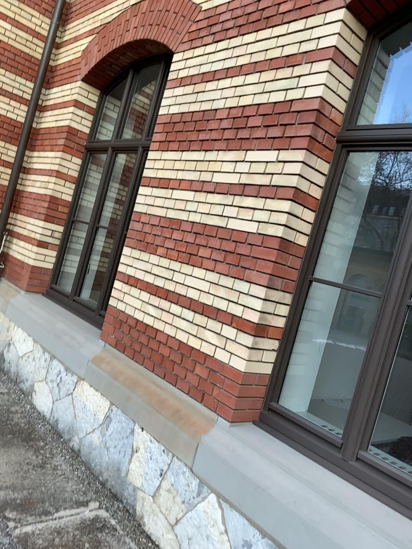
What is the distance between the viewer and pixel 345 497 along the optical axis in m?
2.00

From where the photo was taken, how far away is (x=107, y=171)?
4.51 meters

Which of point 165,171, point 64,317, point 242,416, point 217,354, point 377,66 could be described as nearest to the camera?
point 242,416

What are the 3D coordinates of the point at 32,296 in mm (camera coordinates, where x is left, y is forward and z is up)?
(1824, 4801, -289)

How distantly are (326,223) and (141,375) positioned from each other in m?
1.58

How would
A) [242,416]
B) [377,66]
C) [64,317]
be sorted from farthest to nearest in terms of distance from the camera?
[64,317] > [377,66] > [242,416]

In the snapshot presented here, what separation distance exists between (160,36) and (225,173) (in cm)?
175

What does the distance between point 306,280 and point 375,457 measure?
0.96 m

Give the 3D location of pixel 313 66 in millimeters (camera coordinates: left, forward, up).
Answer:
(-612, 2584, 1146)

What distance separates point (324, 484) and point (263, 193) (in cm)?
157

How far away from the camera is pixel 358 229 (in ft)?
14.4

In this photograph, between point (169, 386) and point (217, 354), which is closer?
point (217, 354)

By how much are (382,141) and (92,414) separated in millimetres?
2676

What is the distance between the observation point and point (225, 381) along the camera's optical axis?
2590 mm

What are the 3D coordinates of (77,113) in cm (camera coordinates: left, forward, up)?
(140, 498, 169)

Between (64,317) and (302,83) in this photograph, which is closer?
(302,83)

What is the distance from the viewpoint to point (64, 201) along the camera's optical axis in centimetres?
495

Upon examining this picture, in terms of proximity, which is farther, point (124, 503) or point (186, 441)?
point (124, 503)

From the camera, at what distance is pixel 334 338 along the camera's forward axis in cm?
441

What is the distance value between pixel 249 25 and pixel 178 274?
1.69m

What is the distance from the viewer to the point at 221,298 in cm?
276

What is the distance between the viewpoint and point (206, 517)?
2.38 meters

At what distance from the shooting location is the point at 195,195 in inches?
121
